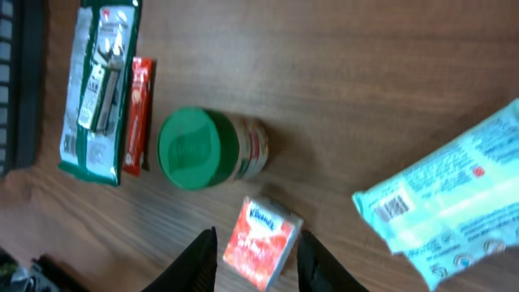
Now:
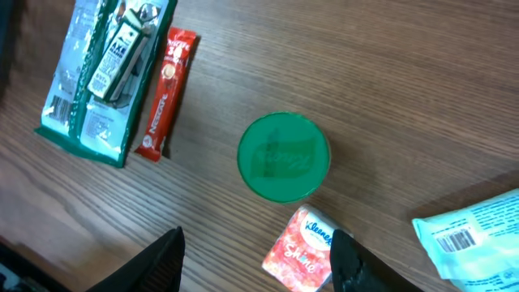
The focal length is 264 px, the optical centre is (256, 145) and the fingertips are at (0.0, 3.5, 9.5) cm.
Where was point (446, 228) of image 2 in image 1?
[380, 196]
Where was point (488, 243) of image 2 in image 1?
[421, 206]
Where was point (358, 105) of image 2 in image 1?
[287, 89]
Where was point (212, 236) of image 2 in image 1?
[188, 236]
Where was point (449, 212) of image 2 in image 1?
[384, 180]
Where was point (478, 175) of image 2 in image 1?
[414, 135]
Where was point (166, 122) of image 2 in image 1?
[140, 140]
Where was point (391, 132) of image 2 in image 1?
[321, 109]
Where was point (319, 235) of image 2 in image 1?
[262, 221]
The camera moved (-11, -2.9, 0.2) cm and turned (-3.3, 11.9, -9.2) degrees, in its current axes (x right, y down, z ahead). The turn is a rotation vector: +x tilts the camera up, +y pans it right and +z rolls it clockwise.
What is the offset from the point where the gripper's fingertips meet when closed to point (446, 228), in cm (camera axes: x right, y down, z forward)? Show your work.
Same point in image 1: (380, 196)
Lens distortion: small
Corrected for the turn = (380, 196) rotated by (3.3, -11.9, 9.2) degrees = (310, 191)
Shift in x = 310 - 446 = -136 px
Pixels from centre = 310 - 256 = 54 px
Depth = (focal length × move right - pixels from centre × move ahead) / shift = (264 × (-11) - 54 × 0.2) / (-136) = (-2904 - 10.8) / (-136) = -2914.8 / (-136) = 21.4 cm
Right of the camera ≈ 15.6 cm
Down from the camera ≈ 6.8 cm
Offset = (right, down, depth) - fingertips = (15.6, 6.8, 21.4) - (0.0, 3.5, 9.5) = (15.6, 3.3, 11.9) cm
Is that point where the fingertips would close? no
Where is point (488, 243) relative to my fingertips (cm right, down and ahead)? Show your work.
Same point in image 1: (421, 206)
Lens distortion: small
Corrected for the turn = (421, 206) rotated by (3.3, -11.9, 9.2) degrees = (342, 204)
Shift in x = 342 - 488 = -146 px
Pixels from centre = 342 - 256 = 86 px
Depth = (focal length × move right - pixels from centre × move ahead) / shift = (264 × (-11) - 86 × 0.2) / (-146) = (-2904 - 17.2) / (-146) = -2921.2 / (-146) = 20.0 cm
Right of the camera ≈ 17.8 cm
Down from the camera ≈ 7.5 cm
Offset = (right, down, depth) - fingertips = (17.8, 7.5, 20.0) - (0.0, 3.5, 9.5) = (17.8, 4.0, 10.5) cm
Is that point where the fingertips would close? no
